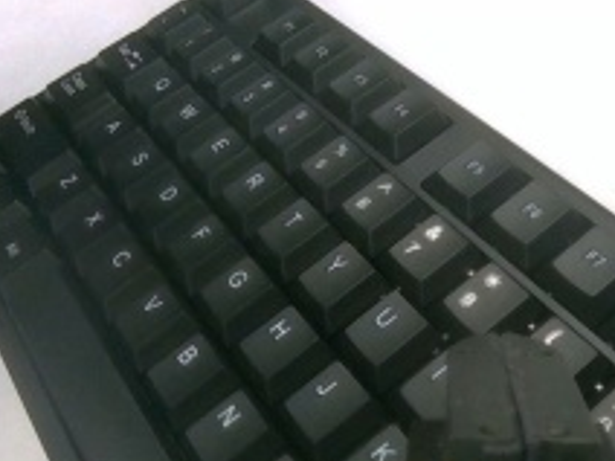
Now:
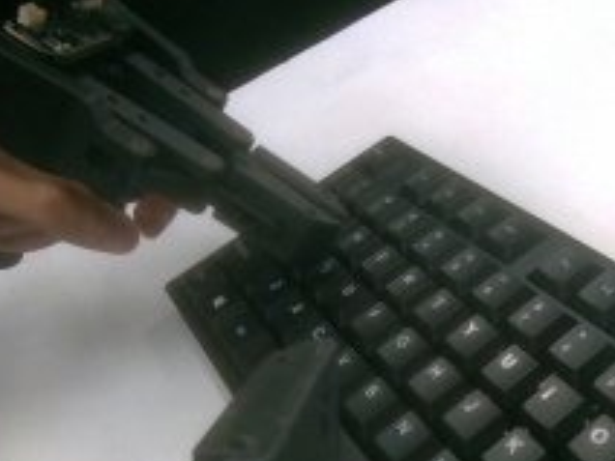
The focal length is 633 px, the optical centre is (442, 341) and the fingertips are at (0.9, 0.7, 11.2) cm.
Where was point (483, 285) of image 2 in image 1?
[357, 195]
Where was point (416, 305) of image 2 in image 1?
[261, 222]
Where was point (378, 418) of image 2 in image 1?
[194, 399]
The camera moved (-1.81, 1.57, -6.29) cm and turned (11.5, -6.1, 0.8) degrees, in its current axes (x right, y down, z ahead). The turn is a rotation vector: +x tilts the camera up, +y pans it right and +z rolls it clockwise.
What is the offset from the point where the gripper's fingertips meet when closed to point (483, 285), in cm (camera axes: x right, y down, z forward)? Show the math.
Match in image 1: (357, 195)
Lens distortion: small
Corrected for the turn = (357, 195) rotated by (-11.5, 6.1, -0.8) degrees = (425, 326)
Disparity in x = 425 - 483 = -58 px
Pixels from centre = 425 - 442 = -17 px
Depth = (focal length * move right - pixels from centre * move ahead) / disparity = (633 * (-1.81) - (-17) * (-6.29)) / (-58) = (-1145.73 - 106.93) / (-58) = -1252.66 / (-58) = 21.6 cm
Right of the camera = (x - centre x) * depth / focal length = (483 - 442) * 21.6 / 633 = 1.4 cm
Down from the camera = (y - centre y) * depth / focal length = (285 - 341) * 21.6 / 633 = -1.9 cm
Offset = (right, down, depth) - fingertips = (1.4, -1.9, 21.6) - (0.9, 0.7, 11.2) = (0.5, -2.6, 10.4) cm
Would closing now pinch that exact spot? no
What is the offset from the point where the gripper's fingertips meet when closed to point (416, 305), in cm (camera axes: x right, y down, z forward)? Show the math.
Match in image 1: (261, 222)
Lens distortion: small
Corrected for the turn = (261, 222) rotated by (-11.5, 6.1, -0.8) degrees = (334, 354)
Disparity in x = 334 - 416 = -82 px
Pixels from centre = 334 - 442 = -108 px
Depth = (focal length * move right - pixels from centre * move ahead) / disparity = (633 * (-1.81) - (-108) * (-6.29)) / (-82) = (-1145.73 - 679.32) / (-82) = -1825.05 / (-82) = 22.3 cm
Right of the camera = (x - centre x) * depth / focal length = (416 - 442) * 22.3 / 633 = -0.9 cm
Down from the camera = (y - centre y) * depth / focal length = (305 - 341) * 22.3 / 633 = -1.3 cm
Offset = (right, down, depth) - fingertips = (-0.9, -1.3, 22.3) - (0.9, 0.7, 11.2) = (-1.8, -2.0, 11.1) cm
Would closing now pinch that exact spot? no
